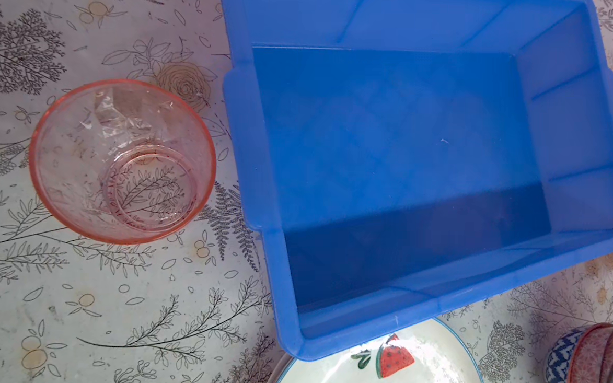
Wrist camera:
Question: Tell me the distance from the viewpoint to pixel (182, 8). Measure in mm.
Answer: 323 millimeters

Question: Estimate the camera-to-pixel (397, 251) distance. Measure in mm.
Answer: 323 millimeters

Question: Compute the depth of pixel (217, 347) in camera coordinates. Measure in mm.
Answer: 286 millimeters

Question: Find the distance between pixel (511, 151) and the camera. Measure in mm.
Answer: 380 millimeters

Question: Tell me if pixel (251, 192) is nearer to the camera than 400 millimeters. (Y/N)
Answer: Y

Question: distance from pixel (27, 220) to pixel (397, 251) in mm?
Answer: 279 millimeters

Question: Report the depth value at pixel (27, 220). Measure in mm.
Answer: 274 millimeters

